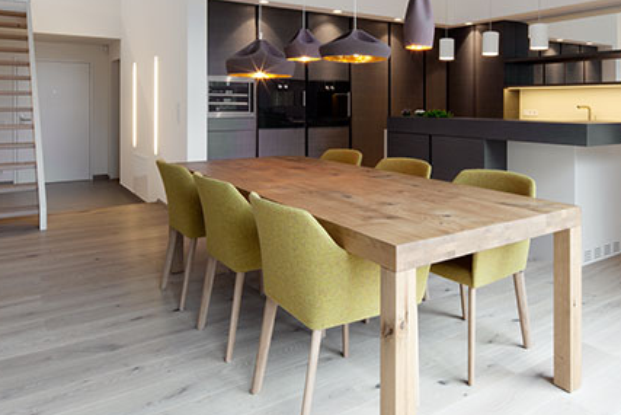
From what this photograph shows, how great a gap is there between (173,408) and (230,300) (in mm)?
1200

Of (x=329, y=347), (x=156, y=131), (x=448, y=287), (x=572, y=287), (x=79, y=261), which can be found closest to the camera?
(x=572, y=287)

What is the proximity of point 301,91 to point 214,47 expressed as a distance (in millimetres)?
1068

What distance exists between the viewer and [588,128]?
3459 mm

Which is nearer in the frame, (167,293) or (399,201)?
(399,201)

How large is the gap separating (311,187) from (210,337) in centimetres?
91

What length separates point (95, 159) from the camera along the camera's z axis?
9350mm

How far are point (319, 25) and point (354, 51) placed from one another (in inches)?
134

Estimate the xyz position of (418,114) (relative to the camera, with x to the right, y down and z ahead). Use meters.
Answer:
(1.13, -0.98, 5.57)

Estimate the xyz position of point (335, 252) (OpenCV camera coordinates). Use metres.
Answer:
(0.09, 0.15, 1.91)

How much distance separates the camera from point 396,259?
166 centimetres

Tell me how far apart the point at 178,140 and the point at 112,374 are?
3.67m

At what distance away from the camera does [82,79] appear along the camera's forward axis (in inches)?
358

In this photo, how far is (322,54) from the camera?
3.24 metres

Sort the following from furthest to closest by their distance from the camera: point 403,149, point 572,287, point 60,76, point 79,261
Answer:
1. point 60,76
2. point 403,149
3. point 79,261
4. point 572,287

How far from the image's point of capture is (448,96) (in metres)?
7.12

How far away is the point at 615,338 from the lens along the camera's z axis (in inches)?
103

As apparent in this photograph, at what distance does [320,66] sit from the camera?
6240 millimetres

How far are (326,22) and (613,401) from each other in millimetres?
5196

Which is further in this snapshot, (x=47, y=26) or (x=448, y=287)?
(x=47, y=26)

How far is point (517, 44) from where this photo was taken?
6436 mm

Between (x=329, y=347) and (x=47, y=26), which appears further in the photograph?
(x=47, y=26)

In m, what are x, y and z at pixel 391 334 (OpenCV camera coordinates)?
(0.26, 0.39, 1.70)
